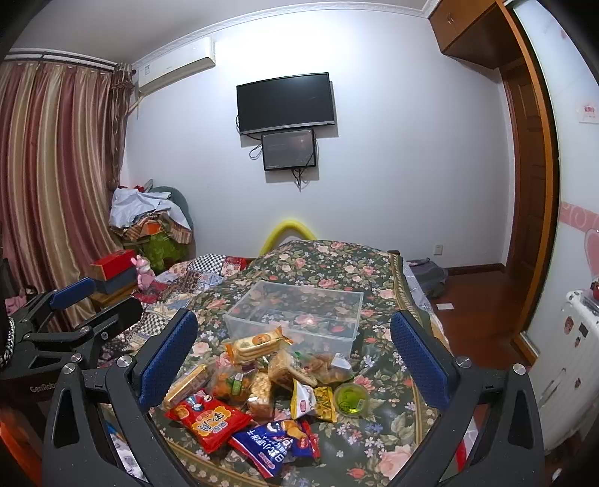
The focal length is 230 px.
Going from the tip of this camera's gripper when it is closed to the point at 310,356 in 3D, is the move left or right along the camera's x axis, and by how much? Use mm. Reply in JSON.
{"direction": "right", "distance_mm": 29}

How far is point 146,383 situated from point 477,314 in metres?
1.84

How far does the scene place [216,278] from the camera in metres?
1.24

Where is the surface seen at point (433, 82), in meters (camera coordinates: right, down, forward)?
(1.155, -1.364, 1.255)

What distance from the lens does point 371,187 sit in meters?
1.66

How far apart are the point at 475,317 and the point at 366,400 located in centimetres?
148.1

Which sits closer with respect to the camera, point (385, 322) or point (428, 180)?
point (385, 322)

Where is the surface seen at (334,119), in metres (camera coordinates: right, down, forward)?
(0.305, -0.942, 1.478)

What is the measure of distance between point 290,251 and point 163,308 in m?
0.60

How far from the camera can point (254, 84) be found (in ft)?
4.73

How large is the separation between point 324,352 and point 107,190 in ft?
7.47

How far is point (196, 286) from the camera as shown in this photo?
3.933ft

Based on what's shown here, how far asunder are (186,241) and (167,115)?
1220 mm

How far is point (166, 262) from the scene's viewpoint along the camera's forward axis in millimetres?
1482

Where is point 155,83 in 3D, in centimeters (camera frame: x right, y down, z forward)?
(-132.2, -159.1, 150.5)

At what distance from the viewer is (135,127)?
1.74 m

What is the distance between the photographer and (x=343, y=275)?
2.718 feet

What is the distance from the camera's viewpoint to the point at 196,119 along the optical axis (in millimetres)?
1660

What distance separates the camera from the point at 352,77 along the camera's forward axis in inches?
54.35

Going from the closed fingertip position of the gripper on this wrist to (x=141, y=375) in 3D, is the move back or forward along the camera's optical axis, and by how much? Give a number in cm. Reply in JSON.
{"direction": "back", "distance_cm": 6.8}

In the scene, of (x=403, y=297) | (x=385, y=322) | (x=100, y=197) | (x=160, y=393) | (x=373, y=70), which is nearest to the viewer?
(x=160, y=393)

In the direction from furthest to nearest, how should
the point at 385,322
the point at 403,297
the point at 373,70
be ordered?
1. the point at 373,70
2. the point at 403,297
3. the point at 385,322

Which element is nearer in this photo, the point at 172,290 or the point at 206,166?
the point at 172,290

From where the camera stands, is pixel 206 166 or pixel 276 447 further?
pixel 206 166

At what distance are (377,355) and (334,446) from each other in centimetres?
20.5

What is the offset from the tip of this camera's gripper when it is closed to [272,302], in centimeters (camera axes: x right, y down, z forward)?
(-5.2, 9.8, 44.2)

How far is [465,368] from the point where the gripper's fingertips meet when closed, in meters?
0.10
